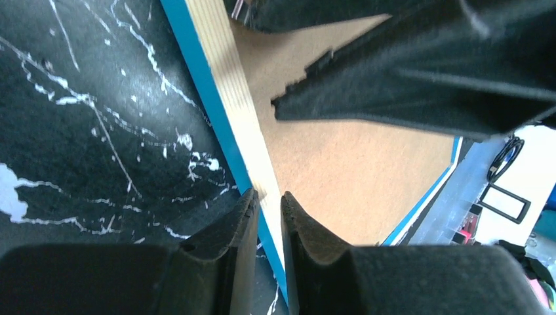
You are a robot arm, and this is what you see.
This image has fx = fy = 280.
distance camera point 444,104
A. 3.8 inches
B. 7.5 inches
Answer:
A
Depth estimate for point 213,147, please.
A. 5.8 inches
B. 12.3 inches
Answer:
A
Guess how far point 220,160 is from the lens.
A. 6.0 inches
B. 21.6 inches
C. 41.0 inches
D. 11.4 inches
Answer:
A
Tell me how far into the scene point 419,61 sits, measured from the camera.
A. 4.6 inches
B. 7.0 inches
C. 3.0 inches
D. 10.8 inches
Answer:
C
